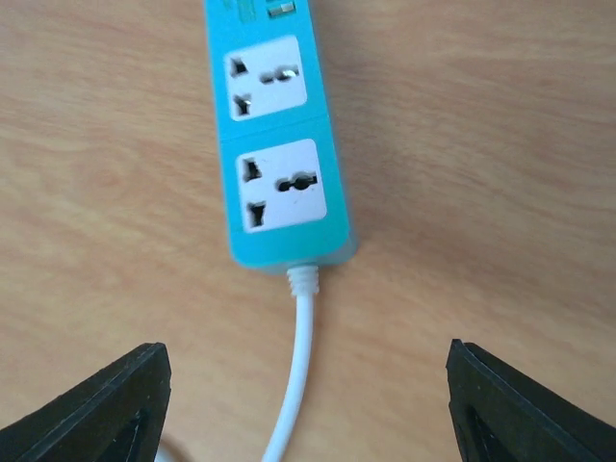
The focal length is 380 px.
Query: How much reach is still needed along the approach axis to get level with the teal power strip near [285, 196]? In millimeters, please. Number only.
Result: 68
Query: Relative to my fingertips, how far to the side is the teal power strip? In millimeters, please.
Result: 9 left
